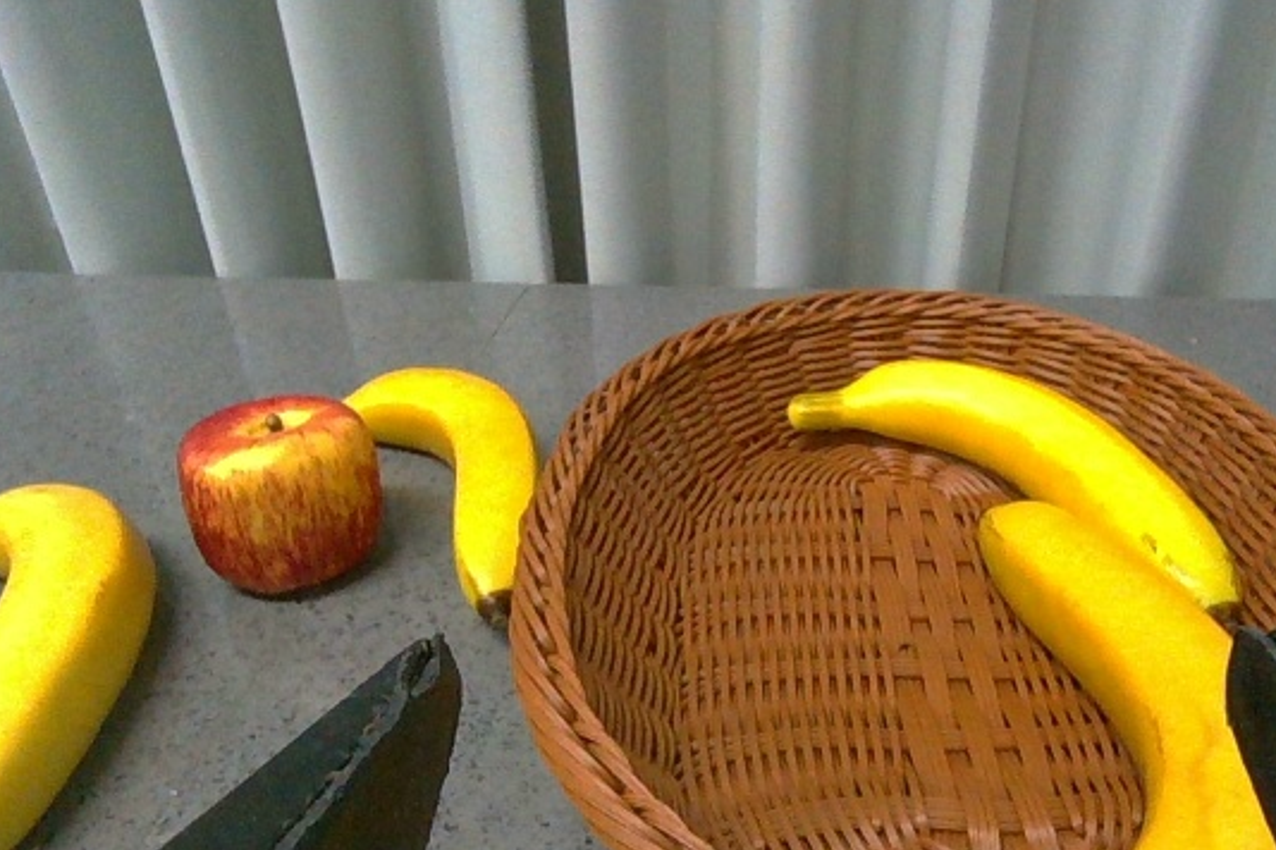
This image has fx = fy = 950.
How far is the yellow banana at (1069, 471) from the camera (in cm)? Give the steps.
Actual span ~ 15.8 cm
Edges: (858, 379), (1219, 537)
Span in the image = sqrt((1219 - 858)**2 + (537 - 379)**2) = 394 px
Depth = focal length * actual span / span in the image = 950 * 15.8 / 394 = 38.1 cm
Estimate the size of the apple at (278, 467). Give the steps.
Actual span ~ 7.6 cm
Edges: (268, 397), (296, 591)
Span in the image = sqrt((296 - 268)**2 + (591 - 397)**2) = 196 px
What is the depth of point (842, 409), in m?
0.411
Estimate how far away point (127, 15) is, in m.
0.597
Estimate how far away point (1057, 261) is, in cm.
65.8
